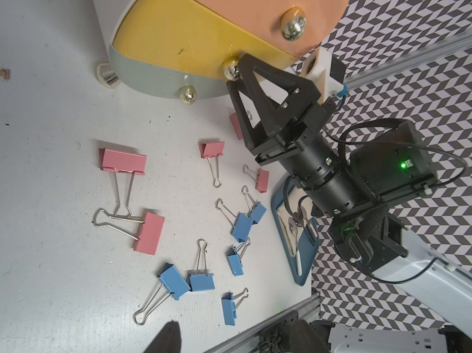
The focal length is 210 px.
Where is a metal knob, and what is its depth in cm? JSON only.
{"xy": [294, 18], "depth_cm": 18.5}
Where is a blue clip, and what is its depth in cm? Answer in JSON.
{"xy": [202, 281], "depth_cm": 36.4}
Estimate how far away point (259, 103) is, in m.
0.223
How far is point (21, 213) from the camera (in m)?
0.209
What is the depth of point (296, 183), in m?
0.280
